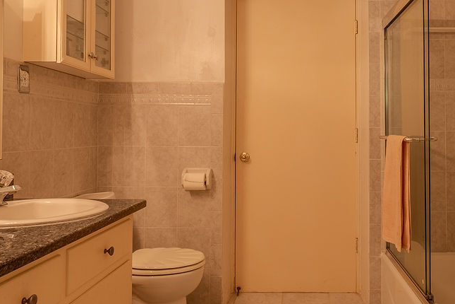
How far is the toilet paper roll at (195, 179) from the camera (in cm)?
240.0
